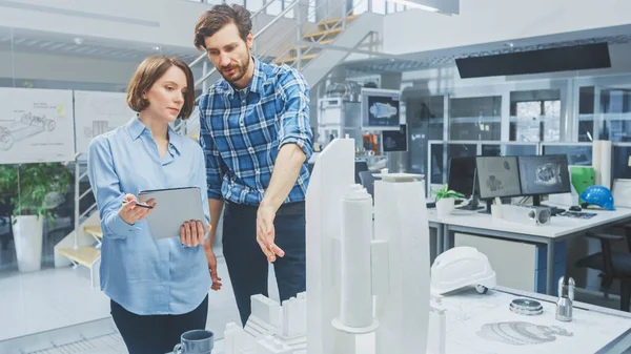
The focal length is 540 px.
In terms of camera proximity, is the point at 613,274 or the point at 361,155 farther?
the point at 361,155

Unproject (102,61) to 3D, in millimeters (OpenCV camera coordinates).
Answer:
(-1807, -982, 4594)

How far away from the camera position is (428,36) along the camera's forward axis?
22.7ft

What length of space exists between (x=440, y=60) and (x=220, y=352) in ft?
25.3

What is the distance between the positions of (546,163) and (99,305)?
3.80 metres

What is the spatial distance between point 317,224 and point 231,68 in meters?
0.67

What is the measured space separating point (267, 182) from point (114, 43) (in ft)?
17.0

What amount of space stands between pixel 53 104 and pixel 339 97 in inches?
205

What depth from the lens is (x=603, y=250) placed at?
349cm

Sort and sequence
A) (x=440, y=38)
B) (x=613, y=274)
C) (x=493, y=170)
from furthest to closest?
(x=440, y=38) > (x=493, y=170) > (x=613, y=274)

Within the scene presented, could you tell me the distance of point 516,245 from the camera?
11.5ft

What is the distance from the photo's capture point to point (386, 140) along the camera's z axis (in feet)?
28.8

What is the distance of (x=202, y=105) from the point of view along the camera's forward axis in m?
1.75

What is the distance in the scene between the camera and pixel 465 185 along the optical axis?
15.3ft

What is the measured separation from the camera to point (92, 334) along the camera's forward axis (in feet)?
12.4

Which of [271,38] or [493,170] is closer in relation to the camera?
[493,170]

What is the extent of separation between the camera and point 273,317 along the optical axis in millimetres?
1230

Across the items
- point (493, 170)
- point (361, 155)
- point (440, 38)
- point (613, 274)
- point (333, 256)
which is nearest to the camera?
point (333, 256)

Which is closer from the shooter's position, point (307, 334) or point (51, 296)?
point (307, 334)

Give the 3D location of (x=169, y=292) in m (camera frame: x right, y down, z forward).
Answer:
(-0.40, 0.32, 1.48)

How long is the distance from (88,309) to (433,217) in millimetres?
2757

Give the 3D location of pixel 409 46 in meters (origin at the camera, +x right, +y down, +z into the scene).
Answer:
(1.25, -1.72, 7.16)

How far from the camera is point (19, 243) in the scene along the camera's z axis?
4.00 metres
